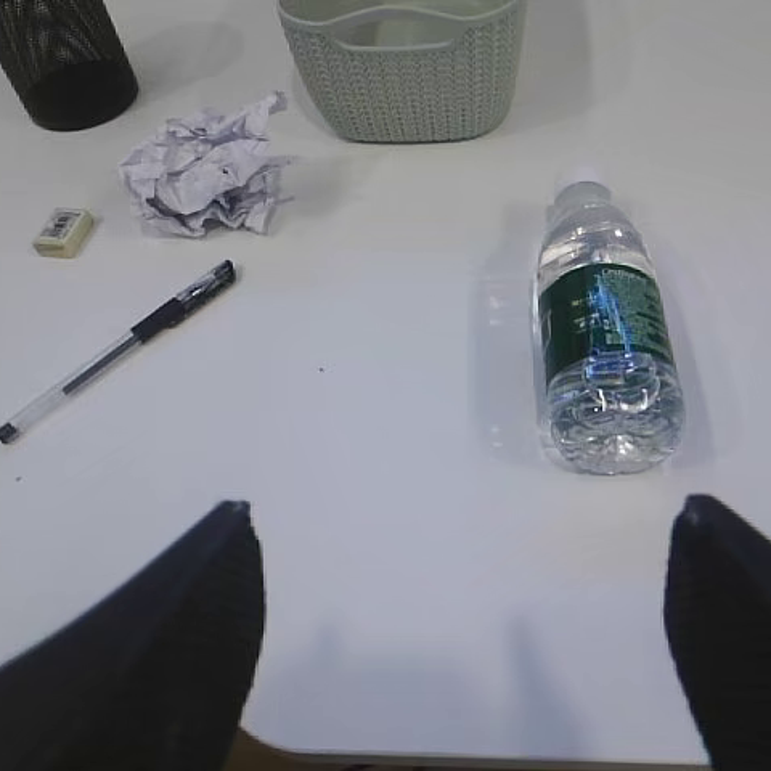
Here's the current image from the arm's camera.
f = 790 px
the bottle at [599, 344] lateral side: right
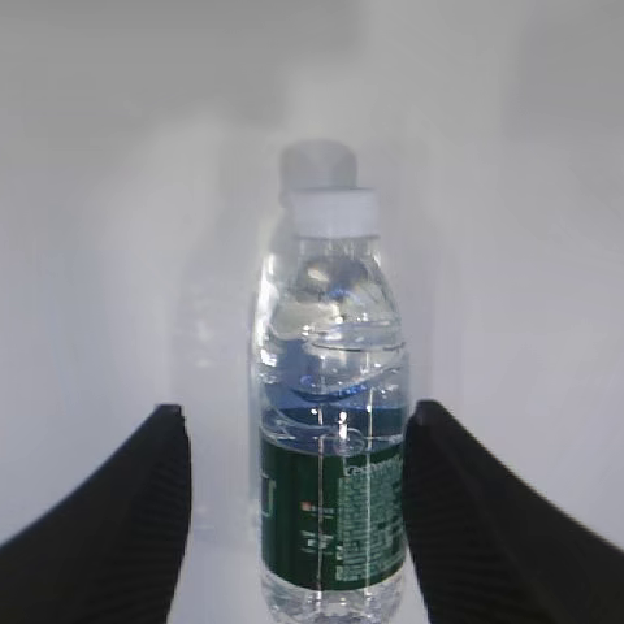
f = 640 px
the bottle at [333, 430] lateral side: right
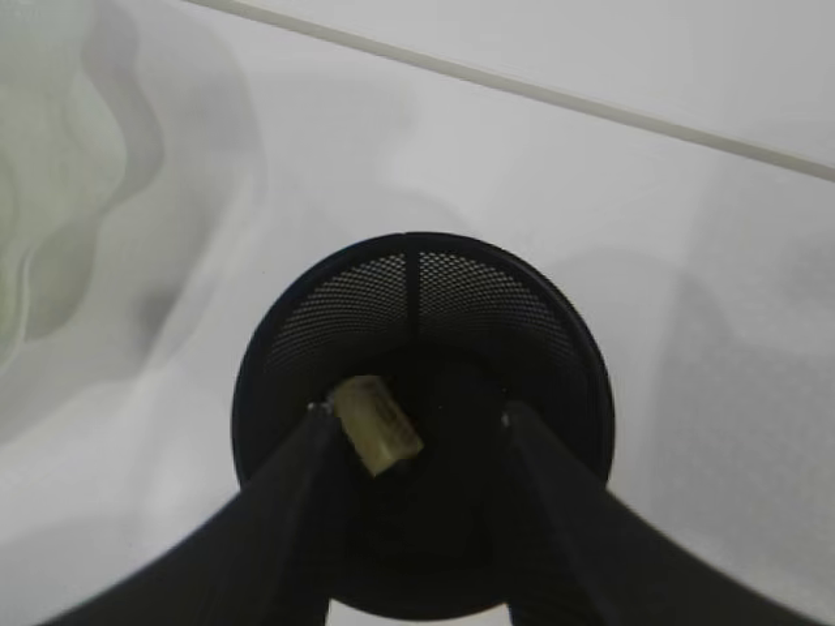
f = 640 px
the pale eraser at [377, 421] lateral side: left
